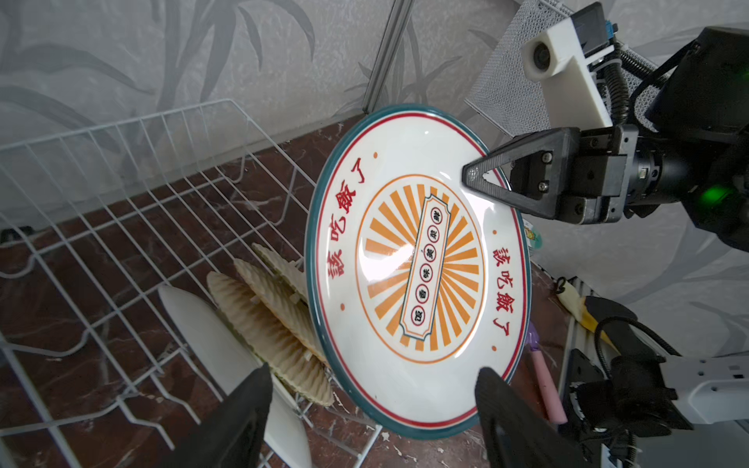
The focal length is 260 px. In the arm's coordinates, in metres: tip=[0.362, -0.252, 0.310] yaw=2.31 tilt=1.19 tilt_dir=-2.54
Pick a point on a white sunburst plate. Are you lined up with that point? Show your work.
White sunburst plate: pixel (417, 268)
Where the gripper would land if it went straight down: (346, 403)
Gap right in the picture ≈ 0.045 m
Gap up in the picture ≈ 0.077 m
Picture right, in the arm's axes = (cos(yaw), sin(yaw)) = (cos(2.31), sin(2.31)) = (-0.674, 0.739)
Picture up, in the arm's axes = (-sin(yaw), cos(yaw)) = (-0.739, -0.674)
Move = gap right × picture right + gap up × picture up = 0.045 × (-0.674, 0.739) + 0.077 × (-0.739, -0.674) = (-0.087, -0.019) m
New position = tip + move = (0.362, -0.252) + (-0.087, -0.019) = (0.275, -0.271) m
Distance to move = √((-0.087)² + (-0.019)²) = 0.089 m
Lined up (within 0.02 m)? 0.089 ≥ 0.02, so no
